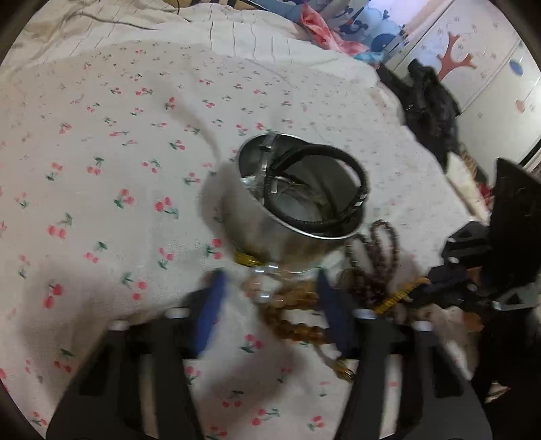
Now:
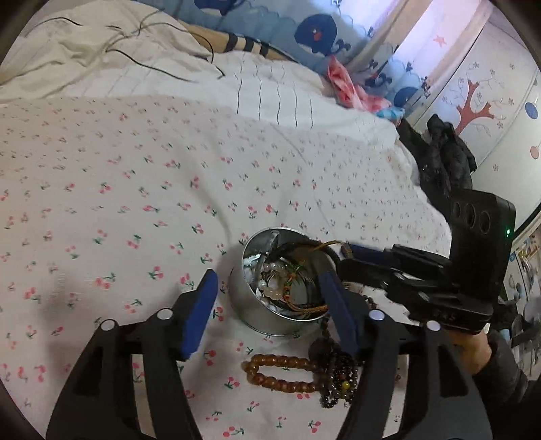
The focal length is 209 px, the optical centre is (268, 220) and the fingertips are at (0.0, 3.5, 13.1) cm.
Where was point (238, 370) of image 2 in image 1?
[256, 322]
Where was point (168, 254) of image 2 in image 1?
[140, 174]
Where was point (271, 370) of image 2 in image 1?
[298, 316]
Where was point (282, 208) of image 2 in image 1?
[274, 126]
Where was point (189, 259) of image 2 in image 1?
[168, 179]
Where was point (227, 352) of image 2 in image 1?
[238, 301]
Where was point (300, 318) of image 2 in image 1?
[323, 235]
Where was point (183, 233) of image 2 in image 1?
[159, 152]
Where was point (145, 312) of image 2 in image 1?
[112, 257]
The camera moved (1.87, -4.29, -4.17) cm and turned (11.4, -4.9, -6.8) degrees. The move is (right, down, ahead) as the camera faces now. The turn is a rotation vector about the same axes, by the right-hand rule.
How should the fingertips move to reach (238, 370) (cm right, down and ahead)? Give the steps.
Match in image 1: (256, 322)
Lens distortion: too large to triangulate
Depth by eye: about 13.7 cm
Right of the camera: about -2.5 cm
Down from the camera: about 12.1 cm
From the fingertips = (right, down, depth) - fingertips = (-2.5, 12.1, 13.7) - (0.0, 3.5, 13.1) = (-2.5, 8.6, 0.6) cm
Between the fingers? no
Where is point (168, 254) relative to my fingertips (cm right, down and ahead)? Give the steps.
Match in image 1: (140, 174)
Lens distortion: too large to triangulate
Depth by eye: about 16.0 cm
Right of the camera: about -8.4 cm
Down from the camera: about 2.8 cm
From the fingertips = (right, down, depth) - fingertips = (-8.4, 2.8, 16.0) - (0.0, 3.5, 13.1) = (-8.4, -0.7, 2.9) cm
Between the fingers? no
